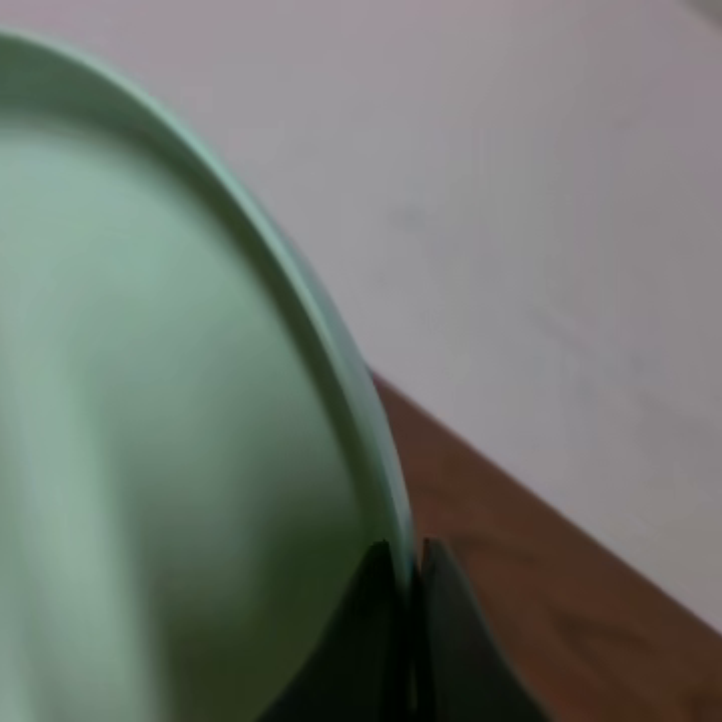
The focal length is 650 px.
Query: Can you tell how far the pale mint round plate at pixel x=87, y=494 is from the camera in cm? A rough figure will do.
Result: roughly 14 cm
Query: Which way must you shift to be aligned with the pale mint round plate at pixel x=87, y=494: left or right?
Result: left
